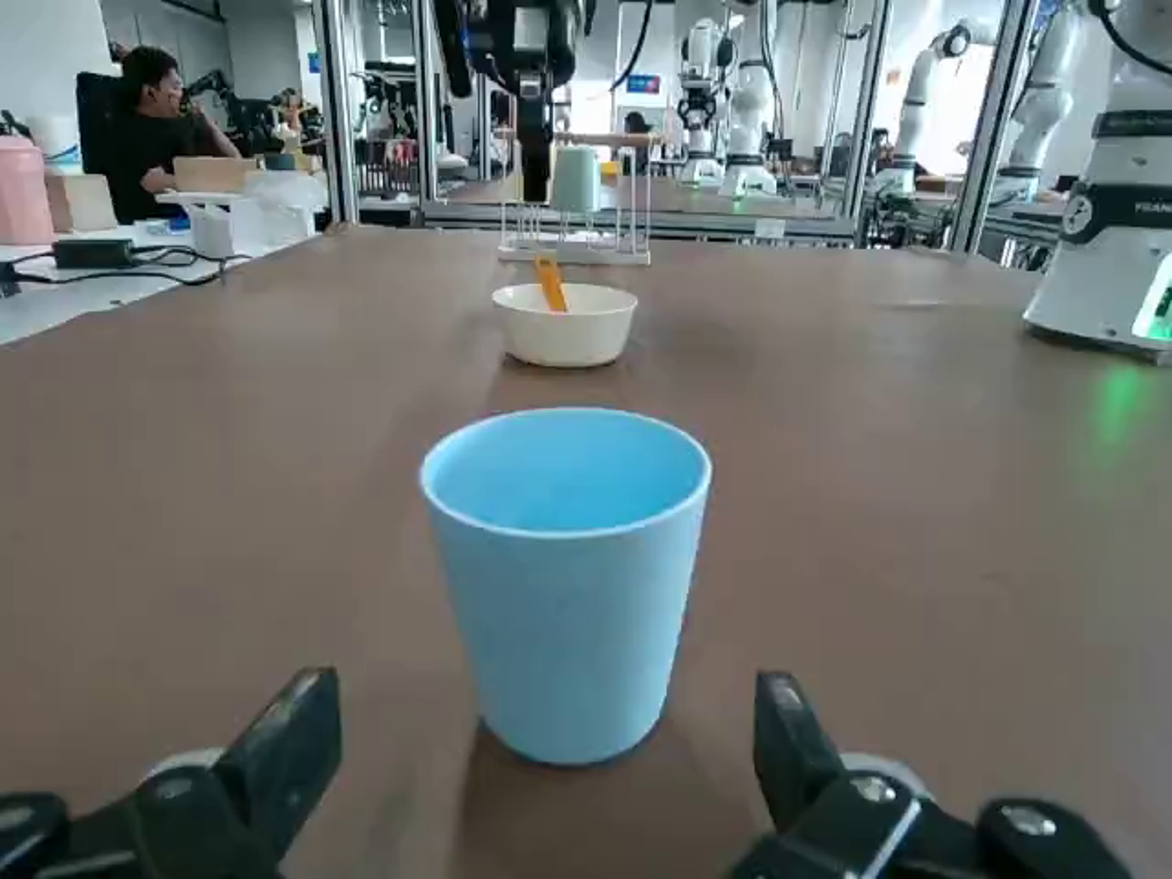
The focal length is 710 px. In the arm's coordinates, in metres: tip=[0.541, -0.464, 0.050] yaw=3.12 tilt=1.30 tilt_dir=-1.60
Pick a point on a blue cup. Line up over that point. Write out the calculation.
Blue cup: at (568, 511)
Where the gripper would land: (551, 855)
Error right in the picture ≈ 0.000 m
Error up in the picture ≈ 0.080 m
Picture right, in the arm's axes = (cos(yaw), sin(yaw)) = (cos(3.12), sin(3.12)) = (-1.000, 0.022)
Picture up, in the arm's axes = (-sin(yaw), cos(yaw)) = (-0.022, -1.000)
Move = error right × picture right + error up × picture up = 0.000 × (-1.000, 0.022) + 0.080 × (-0.022, -1.000) = (-0.002, -0.080) m
New position = tip + move = (0.541, -0.464) + (-0.002, -0.080) = (0.539, -0.544) m
Distance to move = √((-0.002)² + (-0.080)²) = 0.080 m
Lined up already (within 0.02 m)? 0.080 ≥ 0.02, so no
